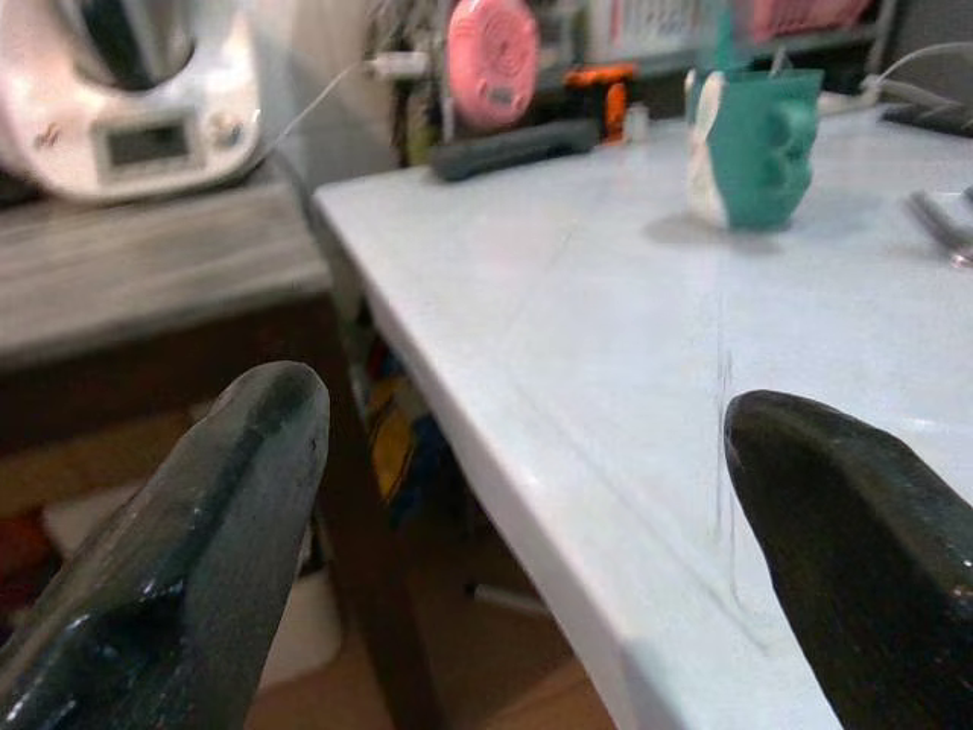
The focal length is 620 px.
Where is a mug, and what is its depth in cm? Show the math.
Pixel: (751, 117)
Opposite edges: (690, 149), (811, 149)
Size in pixels = 811 - 690 = 121 px
Real size ~ 7.6 cm
Distance = focal length * real size / size in pixels = 620 * 7.6 / 121 = 38.9 cm
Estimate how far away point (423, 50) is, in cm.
80.4
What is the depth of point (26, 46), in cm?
73.1
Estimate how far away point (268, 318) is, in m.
0.454
